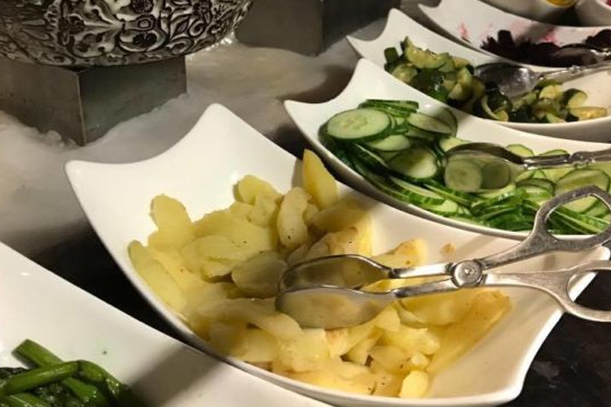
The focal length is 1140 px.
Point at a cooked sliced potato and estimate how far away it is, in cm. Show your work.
Position in the image: (156, 277)
Edge pixels: (129, 244), (182, 309)
Apparent size = sqrt((182 - 129)^2 + (309 - 244)^2) = 84 px
True size: about 5.5 cm
Depth = focal length * true size / apparent size = 1140 * 5.5 / 84 = 74.6 cm
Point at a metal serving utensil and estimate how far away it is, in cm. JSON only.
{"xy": [358, 305], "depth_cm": 72.7}
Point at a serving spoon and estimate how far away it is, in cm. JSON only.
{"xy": [530, 79], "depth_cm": 112.3}
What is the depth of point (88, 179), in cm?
78.7
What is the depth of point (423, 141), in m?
0.933
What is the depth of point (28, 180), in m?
0.911
